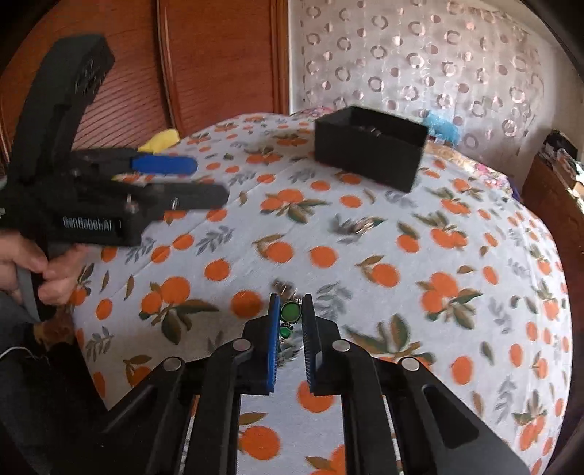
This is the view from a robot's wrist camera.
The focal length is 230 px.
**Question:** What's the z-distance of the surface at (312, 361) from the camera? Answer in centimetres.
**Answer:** approx. 7.5 centimetres

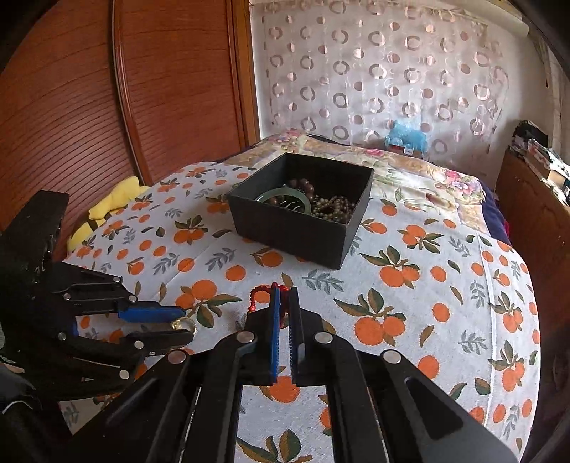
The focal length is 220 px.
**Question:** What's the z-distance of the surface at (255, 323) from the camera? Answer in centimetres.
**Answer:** approx. 9.0 centimetres

